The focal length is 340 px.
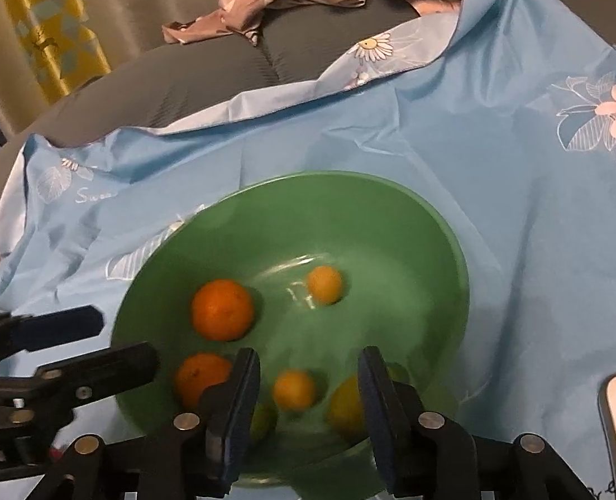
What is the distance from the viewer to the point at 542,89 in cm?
38.9

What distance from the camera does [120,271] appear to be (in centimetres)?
32.6

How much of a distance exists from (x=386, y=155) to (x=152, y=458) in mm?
389

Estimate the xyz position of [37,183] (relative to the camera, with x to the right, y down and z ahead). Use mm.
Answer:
(-525, -136, 507)

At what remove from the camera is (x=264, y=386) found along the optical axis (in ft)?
0.709

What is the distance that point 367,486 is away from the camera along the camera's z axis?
101 mm

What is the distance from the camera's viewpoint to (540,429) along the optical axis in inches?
5.71

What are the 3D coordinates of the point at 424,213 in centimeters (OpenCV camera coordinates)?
(6.7, -2.2, 19.0)

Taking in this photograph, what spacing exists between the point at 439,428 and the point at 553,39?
1.999ft

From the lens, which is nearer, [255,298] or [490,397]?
[490,397]

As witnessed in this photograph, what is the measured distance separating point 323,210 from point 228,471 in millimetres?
209

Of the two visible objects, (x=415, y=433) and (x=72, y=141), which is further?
(x=72, y=141)

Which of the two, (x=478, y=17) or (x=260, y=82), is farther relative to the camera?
(x=260, y=82)

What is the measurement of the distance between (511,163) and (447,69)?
206mm

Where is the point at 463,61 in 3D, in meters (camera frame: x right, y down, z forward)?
(0.240, -0.299, 0.439)

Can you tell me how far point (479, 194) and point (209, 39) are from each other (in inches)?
20.50

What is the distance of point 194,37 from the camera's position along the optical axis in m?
0.512

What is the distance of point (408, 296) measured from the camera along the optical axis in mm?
227

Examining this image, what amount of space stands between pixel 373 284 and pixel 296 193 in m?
0.088

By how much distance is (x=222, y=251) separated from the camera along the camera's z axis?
0.265 m

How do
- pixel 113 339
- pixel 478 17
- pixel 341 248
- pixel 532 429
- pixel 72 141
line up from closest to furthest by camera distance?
pixel 532 429 → pixel 113 339 → pixel 341 248 → pixel 478 17 → pixel 72 141

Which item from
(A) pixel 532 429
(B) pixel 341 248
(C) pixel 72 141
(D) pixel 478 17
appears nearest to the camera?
(A) pixel 532 429

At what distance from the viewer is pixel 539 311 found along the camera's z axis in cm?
20.2
